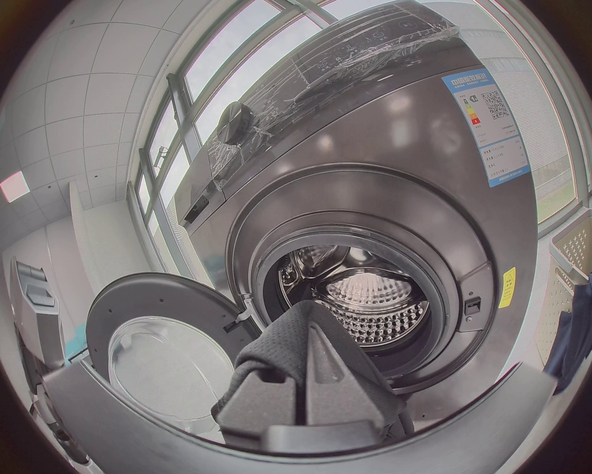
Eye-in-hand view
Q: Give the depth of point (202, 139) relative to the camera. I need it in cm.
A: around 128.5 centimetres
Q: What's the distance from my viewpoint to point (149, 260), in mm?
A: around 2829 millimetres
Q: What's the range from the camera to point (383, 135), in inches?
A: around 4.7 inches
